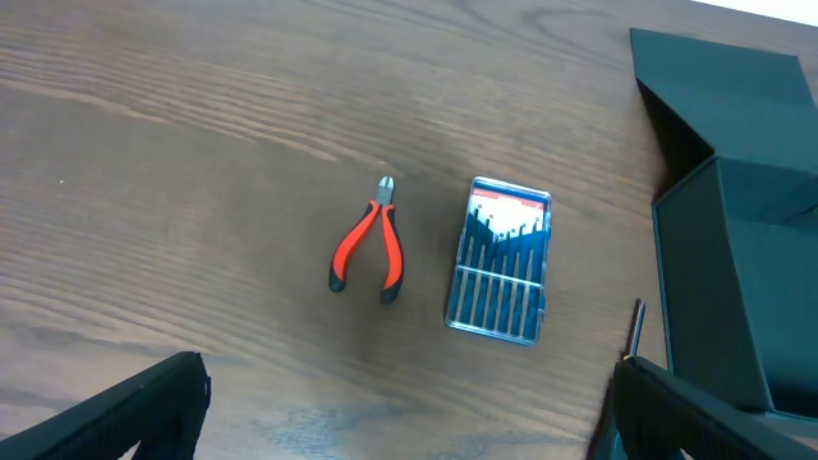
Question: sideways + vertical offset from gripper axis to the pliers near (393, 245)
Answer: Left: 15 millimetres, down: 85 millimetres.

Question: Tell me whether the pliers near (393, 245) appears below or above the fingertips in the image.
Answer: Above.

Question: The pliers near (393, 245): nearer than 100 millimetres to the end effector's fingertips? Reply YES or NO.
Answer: NO.

